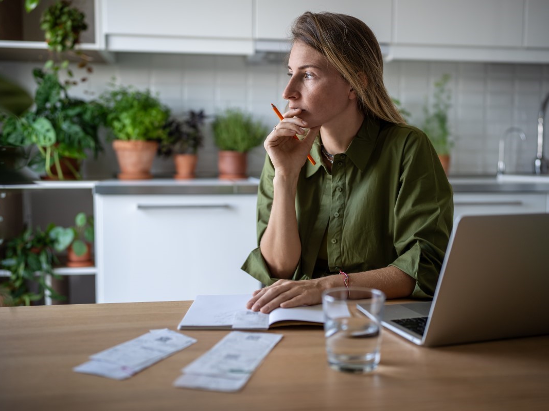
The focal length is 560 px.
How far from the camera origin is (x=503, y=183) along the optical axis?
8.72 feet

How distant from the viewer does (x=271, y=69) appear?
3.13m

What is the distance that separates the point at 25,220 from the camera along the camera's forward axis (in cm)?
294

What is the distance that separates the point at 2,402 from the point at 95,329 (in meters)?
0.28

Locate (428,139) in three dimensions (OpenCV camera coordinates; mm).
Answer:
(423, -180, 1519)

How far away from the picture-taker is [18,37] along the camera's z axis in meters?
2.85

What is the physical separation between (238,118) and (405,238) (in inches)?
67.7

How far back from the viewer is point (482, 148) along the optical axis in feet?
10.9

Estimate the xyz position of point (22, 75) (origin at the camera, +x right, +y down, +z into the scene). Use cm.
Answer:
(-132, -69, 295)

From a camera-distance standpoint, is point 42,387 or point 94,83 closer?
point 42,387

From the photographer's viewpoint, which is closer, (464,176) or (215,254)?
(215,254)

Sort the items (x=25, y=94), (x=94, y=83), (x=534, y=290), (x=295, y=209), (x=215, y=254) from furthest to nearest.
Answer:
(x=94, y=83), (x=215, y=254), (x=295, y=209), (x=534, y=290), (x=25, y=94)

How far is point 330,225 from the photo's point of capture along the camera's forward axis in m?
1.53

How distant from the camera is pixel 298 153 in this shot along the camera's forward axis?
5.07 feet

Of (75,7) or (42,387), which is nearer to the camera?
(42,387)

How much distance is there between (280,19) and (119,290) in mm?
1483

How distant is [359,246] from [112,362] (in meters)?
0.84

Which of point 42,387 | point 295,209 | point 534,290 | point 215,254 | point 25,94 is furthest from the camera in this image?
point 215,254

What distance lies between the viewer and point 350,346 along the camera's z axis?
0.75m

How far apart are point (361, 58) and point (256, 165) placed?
67.2 inches

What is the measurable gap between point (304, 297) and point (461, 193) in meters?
1.76

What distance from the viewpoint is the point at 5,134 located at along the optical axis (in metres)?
2.53

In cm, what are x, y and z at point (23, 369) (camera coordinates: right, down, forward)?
(-35, 23, 78)
